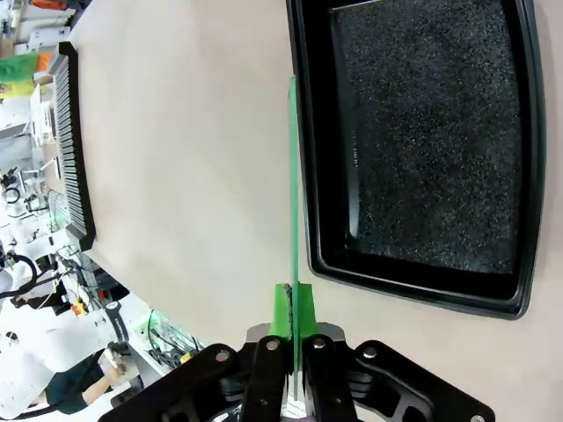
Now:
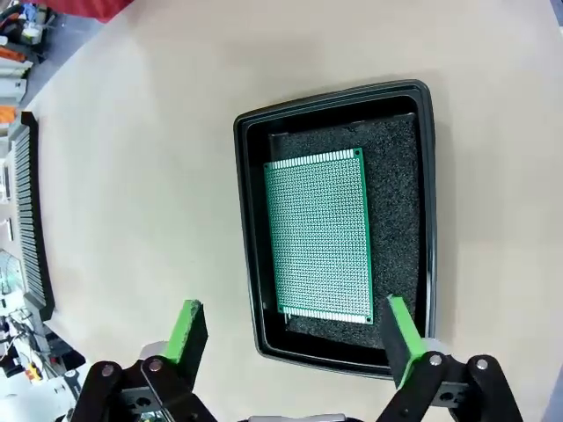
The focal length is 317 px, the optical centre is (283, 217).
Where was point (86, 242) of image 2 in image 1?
[126, 161]
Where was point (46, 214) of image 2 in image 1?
[87, 144]
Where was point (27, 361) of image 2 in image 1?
[75, 297]
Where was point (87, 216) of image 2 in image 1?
[126, 133]
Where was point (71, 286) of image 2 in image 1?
[112, 211]
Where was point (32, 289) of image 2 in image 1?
[74, 220]
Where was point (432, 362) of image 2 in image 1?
on the gripper
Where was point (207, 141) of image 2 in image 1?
[255, 26]
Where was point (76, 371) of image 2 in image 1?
[118, 303]
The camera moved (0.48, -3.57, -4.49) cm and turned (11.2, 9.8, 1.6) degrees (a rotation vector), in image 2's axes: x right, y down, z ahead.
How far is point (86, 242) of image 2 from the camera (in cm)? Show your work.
Same point in image 1: (126, 161)
Lens distortion: too large to triangulate
Estimated depth ≈ 44.5 cm
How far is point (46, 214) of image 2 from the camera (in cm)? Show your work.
Same point in image 1: (87, 144)
Lens distortion: too large to triangulate
Estimated depth ≈ 54.5 cm
